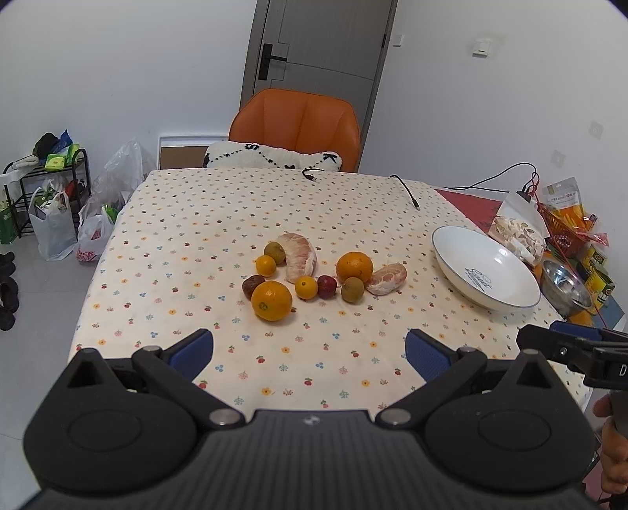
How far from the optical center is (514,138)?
2.869ft

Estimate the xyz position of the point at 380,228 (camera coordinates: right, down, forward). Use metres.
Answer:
(0.120, -0.058, 0.496)

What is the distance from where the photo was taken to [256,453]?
0.048m

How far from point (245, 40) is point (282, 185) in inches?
54.92

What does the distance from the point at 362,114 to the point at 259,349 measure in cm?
195.4

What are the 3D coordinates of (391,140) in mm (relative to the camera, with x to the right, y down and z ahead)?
(496, -757, 1657)

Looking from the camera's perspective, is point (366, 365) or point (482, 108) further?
point (482, 108)

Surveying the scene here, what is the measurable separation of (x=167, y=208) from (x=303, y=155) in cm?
66.6

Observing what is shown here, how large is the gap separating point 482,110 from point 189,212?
1.248m

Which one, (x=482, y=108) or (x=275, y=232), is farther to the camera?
(x=482, y=108)

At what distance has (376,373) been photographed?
0.849ft

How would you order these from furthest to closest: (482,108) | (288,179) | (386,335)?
(482,108), (288,179), (386,335)

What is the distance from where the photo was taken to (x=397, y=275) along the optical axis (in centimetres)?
35.3

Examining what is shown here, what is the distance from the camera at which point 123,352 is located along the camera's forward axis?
217 mm

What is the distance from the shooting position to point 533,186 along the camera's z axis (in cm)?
67.7

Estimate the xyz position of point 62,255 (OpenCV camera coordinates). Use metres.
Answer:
(-1.431, -0.038, 1.223)

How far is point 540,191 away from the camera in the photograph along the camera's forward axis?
2.480 ft

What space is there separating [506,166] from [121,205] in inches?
75.87

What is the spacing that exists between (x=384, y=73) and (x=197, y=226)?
72.48 inches

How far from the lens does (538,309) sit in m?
0.387

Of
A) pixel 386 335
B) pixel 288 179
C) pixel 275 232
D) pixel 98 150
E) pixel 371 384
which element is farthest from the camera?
pixel 98 150

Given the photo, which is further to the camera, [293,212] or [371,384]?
[293,212]

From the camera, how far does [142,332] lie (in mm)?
241
